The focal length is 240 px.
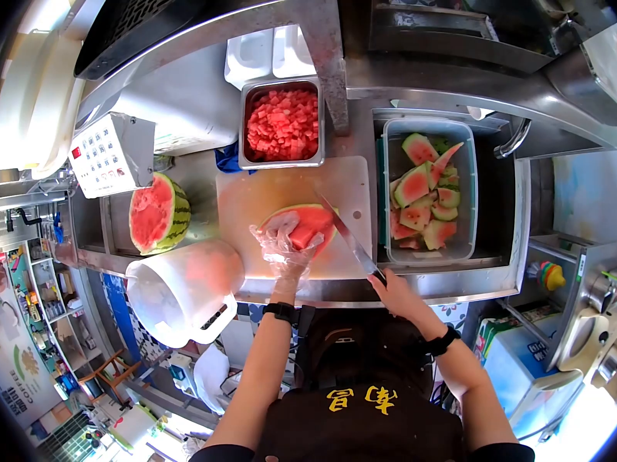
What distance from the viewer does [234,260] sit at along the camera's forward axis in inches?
22.56

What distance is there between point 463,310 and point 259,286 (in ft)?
4.679

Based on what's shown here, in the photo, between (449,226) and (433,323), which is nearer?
(433,323)

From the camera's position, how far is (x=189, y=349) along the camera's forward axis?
169.6 centimetres

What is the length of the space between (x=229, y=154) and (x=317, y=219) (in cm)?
28.0

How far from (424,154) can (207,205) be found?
2.078 ft

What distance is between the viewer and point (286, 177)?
0.544 m

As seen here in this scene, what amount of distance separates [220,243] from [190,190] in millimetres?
204

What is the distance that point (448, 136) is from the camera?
1.880 feet

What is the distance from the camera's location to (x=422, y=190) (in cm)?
59.4

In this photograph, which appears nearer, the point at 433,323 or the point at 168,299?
the point at 433,323

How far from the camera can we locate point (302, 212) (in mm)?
492

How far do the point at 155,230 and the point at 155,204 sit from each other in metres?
0.069

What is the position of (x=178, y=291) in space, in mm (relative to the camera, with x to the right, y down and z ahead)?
(-222, 105, 351)

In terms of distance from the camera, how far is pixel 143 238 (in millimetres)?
507

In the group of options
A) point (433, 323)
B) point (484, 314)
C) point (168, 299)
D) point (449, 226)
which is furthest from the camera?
point (484, 314)

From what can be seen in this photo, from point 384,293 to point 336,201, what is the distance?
230mm

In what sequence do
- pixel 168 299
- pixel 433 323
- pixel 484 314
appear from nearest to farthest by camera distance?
pixel 433 323, pixel 168 299, pixel 484 314

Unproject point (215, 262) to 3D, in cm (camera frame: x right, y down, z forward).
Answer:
(-21.6, 7.5, 51.6)

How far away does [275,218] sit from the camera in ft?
1.562

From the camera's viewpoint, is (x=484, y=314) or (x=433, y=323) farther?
(x=484, y=314)

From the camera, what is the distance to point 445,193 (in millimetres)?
589

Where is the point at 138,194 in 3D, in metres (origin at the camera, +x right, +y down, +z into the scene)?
(-0.459, -0.092, 0.511)
